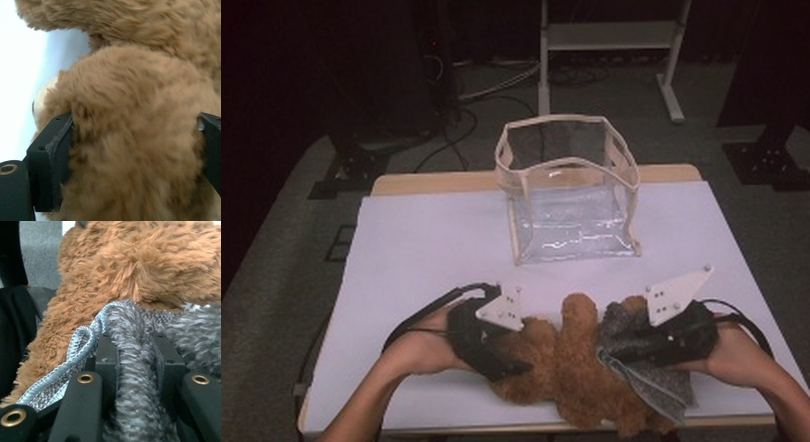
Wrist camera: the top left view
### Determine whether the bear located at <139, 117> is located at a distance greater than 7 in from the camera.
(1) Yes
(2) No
(2) No

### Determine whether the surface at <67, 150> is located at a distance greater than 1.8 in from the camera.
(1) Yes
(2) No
(1) Yes

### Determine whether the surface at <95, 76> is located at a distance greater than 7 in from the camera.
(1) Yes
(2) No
(2) No

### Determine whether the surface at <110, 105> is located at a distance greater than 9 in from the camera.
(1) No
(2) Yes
(1) No

